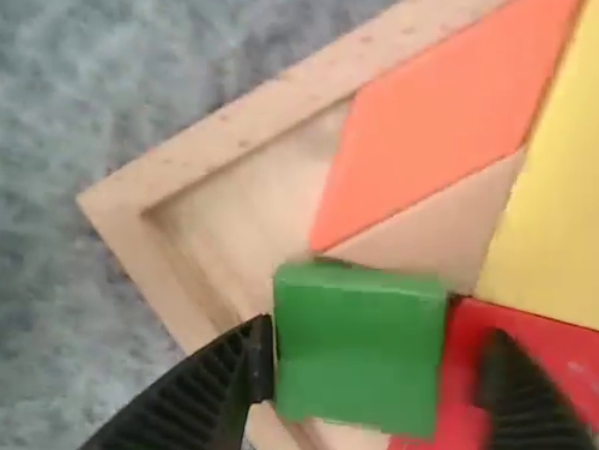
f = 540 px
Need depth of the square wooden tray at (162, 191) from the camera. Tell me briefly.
Its depth is about 117 mm.

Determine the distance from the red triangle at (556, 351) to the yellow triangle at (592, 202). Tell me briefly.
36 mm or so.

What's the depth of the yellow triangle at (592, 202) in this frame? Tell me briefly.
Roughly 115 mm.

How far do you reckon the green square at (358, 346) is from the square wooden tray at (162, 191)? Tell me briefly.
My estimate is 54 mm.

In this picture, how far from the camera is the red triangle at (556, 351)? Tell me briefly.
It's 126 mm away.

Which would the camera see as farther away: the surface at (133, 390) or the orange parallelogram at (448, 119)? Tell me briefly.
The surface at (133, 390) is farther.

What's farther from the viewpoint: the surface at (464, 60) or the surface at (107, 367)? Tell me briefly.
The farther one is the surface at (107, 367).

